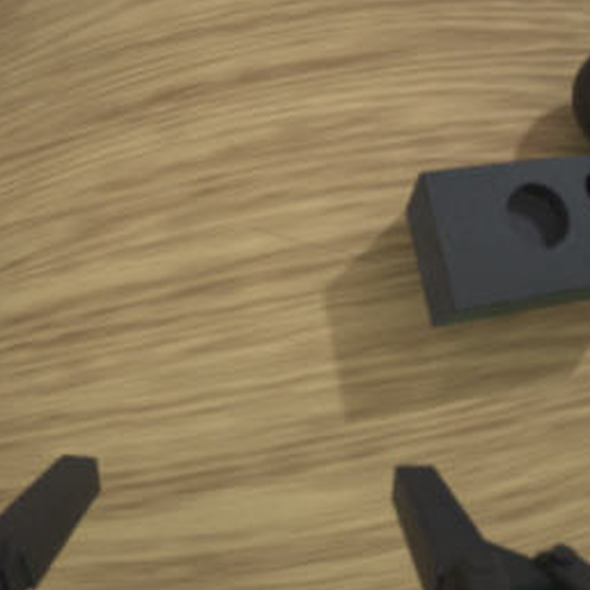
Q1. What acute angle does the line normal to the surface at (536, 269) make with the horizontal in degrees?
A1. 90°

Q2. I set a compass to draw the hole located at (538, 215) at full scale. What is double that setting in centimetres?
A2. 2.1 cm

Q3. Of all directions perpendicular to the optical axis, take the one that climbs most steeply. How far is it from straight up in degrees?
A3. 78°

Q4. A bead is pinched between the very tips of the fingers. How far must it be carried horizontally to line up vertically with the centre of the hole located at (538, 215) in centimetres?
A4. 10.9 cm

